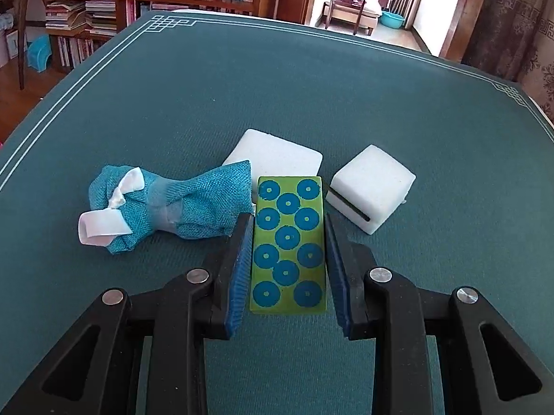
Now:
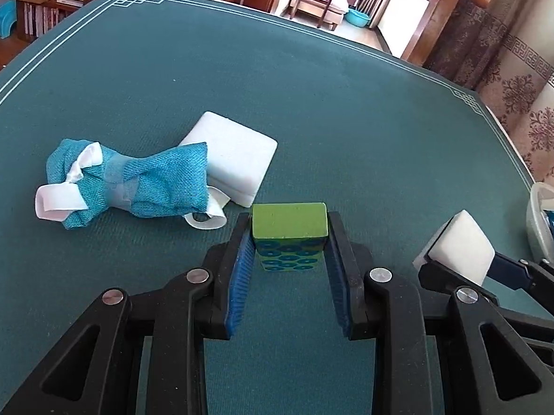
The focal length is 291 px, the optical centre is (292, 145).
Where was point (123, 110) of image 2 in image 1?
[164, 134]
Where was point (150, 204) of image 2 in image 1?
[196, 225]
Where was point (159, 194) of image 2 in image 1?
[204, 215]
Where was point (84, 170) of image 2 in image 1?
[126, 195]
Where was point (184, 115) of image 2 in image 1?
[225, 134]
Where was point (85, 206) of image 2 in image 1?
[129, 230]
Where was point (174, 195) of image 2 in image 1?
[219, 215]
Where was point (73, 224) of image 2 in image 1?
[117, 248]
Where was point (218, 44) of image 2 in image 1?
[254, 61]
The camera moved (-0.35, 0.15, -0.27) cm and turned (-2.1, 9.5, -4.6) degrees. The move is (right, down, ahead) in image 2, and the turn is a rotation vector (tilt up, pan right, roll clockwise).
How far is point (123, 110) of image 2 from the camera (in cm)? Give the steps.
In image 1: (164, 134)
Lens distortion: too large to triangulate
Depth by eye ~ 21.5 cm
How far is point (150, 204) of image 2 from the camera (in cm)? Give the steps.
In image 1: (196, 225)
Lens distortion: too large to triangulate
Depth by eye ~ 14.4 cm
